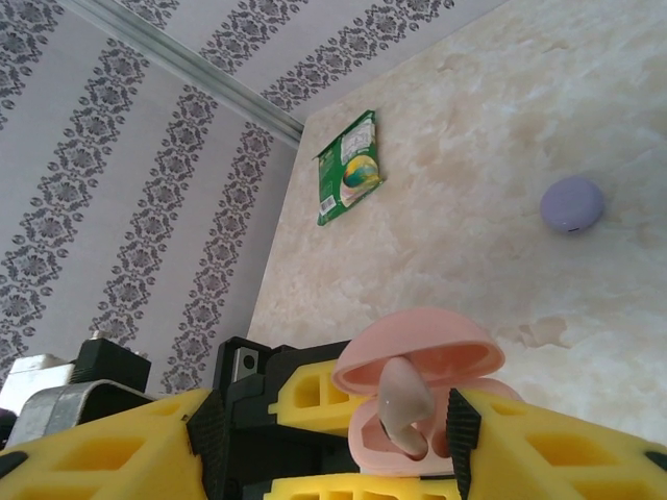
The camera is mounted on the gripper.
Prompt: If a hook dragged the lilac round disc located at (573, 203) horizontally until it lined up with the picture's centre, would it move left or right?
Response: left

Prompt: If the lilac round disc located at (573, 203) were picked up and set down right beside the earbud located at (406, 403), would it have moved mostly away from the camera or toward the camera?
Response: toward the camera

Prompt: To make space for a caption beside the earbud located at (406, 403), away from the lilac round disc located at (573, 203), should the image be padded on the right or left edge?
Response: left

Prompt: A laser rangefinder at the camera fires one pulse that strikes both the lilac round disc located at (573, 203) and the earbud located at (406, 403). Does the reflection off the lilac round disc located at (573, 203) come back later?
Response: yes

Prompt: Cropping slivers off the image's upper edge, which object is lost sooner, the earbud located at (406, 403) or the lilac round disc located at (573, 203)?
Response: the lilac round disc

